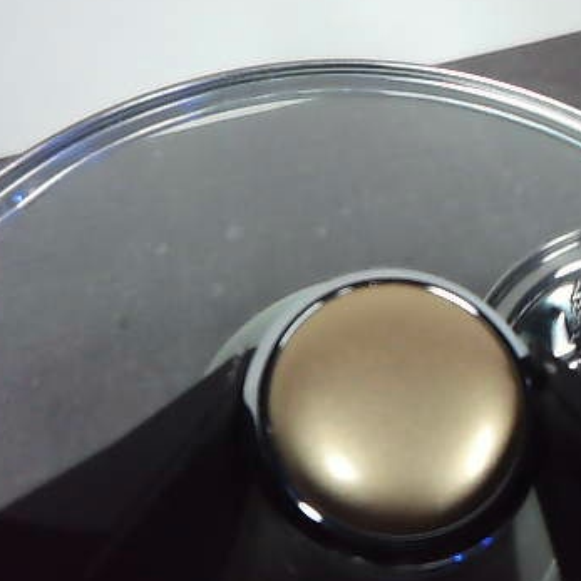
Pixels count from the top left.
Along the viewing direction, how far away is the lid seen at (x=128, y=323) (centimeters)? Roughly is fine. 17 centimeters
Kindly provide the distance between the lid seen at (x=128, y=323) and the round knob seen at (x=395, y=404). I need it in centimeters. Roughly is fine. 9 centimeters
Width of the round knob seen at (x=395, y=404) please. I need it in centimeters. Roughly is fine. 4 centimeters
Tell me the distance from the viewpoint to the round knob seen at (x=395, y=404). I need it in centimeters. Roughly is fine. 10 centimeters
